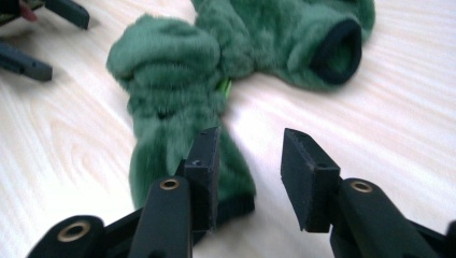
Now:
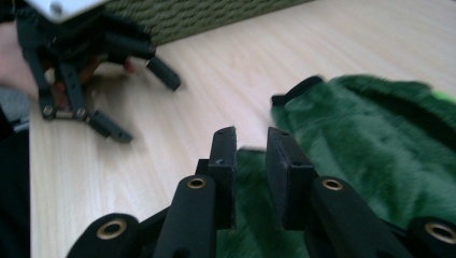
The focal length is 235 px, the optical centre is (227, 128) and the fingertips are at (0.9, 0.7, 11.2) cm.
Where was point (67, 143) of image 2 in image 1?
out of view
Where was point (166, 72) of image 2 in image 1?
[69, 5]
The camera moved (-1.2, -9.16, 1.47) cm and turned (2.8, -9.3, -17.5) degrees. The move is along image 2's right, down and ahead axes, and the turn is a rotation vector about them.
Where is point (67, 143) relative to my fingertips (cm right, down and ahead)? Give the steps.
Same point in image 1: out of view, so can't triangulate
Estimated depth ≈ 23.8 cm
Right of the camera ≈ -16.4 cm
Down from the camera ≈ 1.5 cm
Offset = (right, down, depth) - fingertips = (-16.4, 1.5, 23.8) - (0.9, 0.7, 11.2) = (-17.3, 0.8, 12.6) cm
Between the fingers? no
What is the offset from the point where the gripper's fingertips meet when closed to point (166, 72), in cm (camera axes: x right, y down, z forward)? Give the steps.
Same point in image 1: (69, 5)
Lens distortion: small
Without the rotation = (69, 5) rotated by (-2.8, 9.3, 17.5) degrees = (159, -4)
Disparity in y = -4 - 72 = -76 px
Pixels from centre = -4 - 128 = -132 px
Depth = (focal length × move down - pixels from centre × move ahead) / disparity = (235 × (-9.16) - (-132) × 1.47) / (-76) = (-2152.6 - (-194.04)) / (-76) = -1958.56 / (-76) = 25.8 cm
Right of the camera = (x - centre x) × depth / focal length = (166 - 227) × 25.8 / 235 = -6.7 cm
Down from the camera = (y - centre y) × depth / focal length = (72 - 128) × 25.8 / 235 = -6.1 cm
Offset = (right, down, depth) - fingertips = (-6.7, -6.1, 25.8) - (0.9, 0.7, 11.2) = (-7.6, -6.8, 14.6) cm
Between the fingers? no
